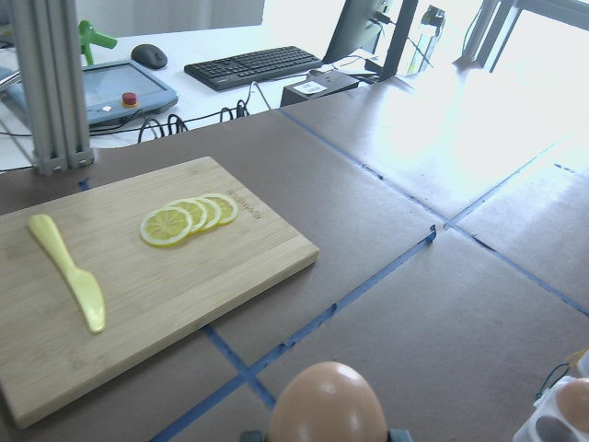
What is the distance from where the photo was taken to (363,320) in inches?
17.90

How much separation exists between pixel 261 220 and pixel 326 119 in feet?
1.078

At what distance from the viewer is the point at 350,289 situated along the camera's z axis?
48.4 centimetres

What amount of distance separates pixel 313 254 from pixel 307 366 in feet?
0.447

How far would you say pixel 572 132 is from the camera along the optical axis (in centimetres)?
93.1

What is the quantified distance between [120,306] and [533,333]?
0.446 metres

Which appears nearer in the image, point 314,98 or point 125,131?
point 125,131

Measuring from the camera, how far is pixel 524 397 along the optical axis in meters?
0.421

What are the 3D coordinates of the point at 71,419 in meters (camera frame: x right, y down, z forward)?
(-0.175, 0.154, 0.334)

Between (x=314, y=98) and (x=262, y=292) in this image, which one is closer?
(x=262, y=292)

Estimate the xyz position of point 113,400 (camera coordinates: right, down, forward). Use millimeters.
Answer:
(-148, 145, 350)

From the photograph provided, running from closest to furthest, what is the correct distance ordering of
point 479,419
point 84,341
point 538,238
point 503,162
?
point 84,341
point 479,419
point 538,238
point 503,162

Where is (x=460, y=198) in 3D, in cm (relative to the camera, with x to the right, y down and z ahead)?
(25.7, -3.8, 66.2)

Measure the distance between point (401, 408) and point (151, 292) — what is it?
0.259m

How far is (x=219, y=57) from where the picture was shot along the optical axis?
1.109 metres

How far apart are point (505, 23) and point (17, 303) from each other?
1.372 meters

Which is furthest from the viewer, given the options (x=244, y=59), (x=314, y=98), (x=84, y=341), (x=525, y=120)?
(x=244, y=59)

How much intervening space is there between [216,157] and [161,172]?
94 millimetres

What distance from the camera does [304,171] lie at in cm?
63.4

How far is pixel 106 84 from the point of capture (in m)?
0.891

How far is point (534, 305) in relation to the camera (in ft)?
1.703

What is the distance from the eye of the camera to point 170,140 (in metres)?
0.630

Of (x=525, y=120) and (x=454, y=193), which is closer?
(x=454, y=193)
